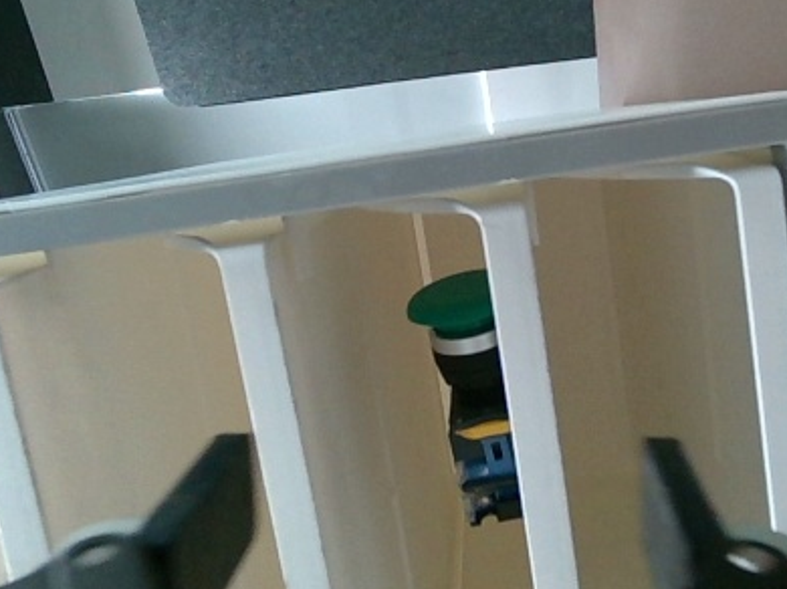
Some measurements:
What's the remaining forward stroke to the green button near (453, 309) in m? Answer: 0.09
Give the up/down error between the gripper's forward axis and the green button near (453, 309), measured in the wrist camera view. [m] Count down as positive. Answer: -0.02
